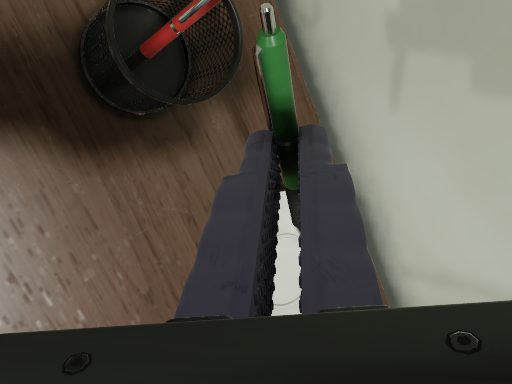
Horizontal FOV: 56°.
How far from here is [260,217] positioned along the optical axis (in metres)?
0.13

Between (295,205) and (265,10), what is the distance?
0.10 meters

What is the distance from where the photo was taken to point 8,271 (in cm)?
33.3

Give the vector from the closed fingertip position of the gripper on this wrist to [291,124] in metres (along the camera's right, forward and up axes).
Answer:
(-0.001, -0.019, 0.010)

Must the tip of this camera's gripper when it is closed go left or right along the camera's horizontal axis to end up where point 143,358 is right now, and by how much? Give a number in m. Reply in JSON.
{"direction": "left", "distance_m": 0.032}

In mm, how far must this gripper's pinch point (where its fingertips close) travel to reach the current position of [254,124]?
215

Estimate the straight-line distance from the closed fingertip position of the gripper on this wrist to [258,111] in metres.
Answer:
0.22

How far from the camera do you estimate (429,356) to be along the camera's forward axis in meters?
0.07

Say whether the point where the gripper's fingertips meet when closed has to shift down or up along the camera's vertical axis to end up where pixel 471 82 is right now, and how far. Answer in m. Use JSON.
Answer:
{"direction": "up", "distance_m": 0.055}

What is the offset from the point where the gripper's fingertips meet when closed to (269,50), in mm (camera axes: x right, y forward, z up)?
(-10, -47, 30)

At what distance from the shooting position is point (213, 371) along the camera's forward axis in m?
0.07

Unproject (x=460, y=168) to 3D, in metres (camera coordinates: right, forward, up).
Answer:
(0.152, 0.359, 0.018)

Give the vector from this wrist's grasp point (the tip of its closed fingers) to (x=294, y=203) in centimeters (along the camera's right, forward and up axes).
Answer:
(0.4, 2.2, -2.2)

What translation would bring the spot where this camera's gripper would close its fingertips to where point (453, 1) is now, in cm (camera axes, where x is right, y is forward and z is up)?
(10.8, 9.1, 10.1)

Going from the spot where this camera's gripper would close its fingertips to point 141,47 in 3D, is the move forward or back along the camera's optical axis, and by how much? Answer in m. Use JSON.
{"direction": "forward", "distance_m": 0.109}

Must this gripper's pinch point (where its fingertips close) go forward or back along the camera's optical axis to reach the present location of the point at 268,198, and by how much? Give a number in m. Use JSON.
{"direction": "back", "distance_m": 0.057}

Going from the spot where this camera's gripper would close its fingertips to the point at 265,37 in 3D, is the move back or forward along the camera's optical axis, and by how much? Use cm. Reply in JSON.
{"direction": "back", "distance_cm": 5.0}

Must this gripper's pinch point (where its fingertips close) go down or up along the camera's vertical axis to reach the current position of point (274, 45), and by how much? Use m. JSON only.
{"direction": "up", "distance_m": 0.032}
